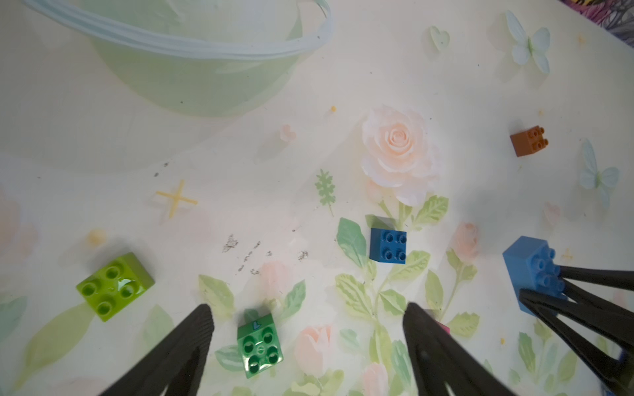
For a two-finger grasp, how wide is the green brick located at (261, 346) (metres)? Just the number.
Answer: 0.032
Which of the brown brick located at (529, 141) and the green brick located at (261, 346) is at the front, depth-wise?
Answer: green brick
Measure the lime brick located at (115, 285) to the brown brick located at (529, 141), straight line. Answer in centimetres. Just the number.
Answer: 49.7
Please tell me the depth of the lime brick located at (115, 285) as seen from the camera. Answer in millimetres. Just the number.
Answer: 164
